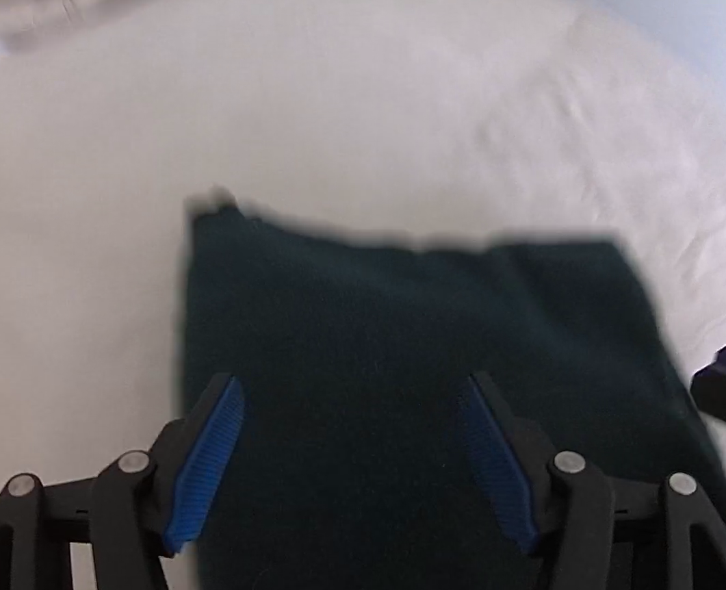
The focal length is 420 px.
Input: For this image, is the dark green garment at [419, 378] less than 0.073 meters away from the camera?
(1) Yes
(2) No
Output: 2
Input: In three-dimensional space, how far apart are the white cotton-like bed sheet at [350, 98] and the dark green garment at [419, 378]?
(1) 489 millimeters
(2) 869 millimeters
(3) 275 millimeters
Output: 3
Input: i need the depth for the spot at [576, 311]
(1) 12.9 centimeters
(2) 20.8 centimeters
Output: 2
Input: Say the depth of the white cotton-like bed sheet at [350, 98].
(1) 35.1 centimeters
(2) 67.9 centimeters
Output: 1
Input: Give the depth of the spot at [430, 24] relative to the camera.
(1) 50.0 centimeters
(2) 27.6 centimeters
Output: 1
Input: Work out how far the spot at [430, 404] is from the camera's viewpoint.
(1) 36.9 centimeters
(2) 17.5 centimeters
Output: 2
